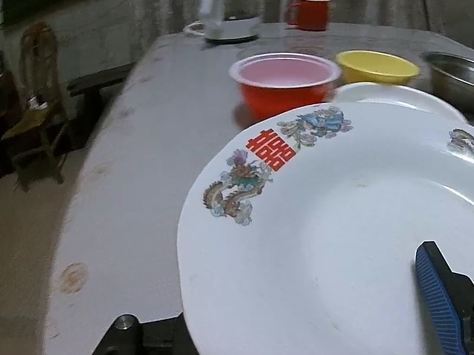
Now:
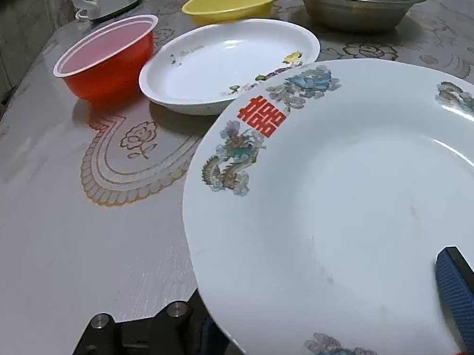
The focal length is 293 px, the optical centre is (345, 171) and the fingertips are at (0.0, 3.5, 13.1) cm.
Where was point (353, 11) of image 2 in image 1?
[467, 93]
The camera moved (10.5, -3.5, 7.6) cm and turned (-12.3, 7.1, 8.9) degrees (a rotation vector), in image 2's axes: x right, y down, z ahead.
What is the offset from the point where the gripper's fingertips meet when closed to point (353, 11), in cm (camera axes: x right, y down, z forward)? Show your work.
Match in image 1: (467, 93)
Lens distortion: too large to triangulate
Estimated depth ≈ 27.3 cm
Right of the camera ≈ 0.8 cm
Down from the camera ≈ -16.7 cm
From the fingertips = (right, down, depth) - fingertips = (0.8, -16.7, 27.3) - (0.0, 3.5, 13.1) = (0.8, -20.2, 14.2) cm
Between the fingers? no
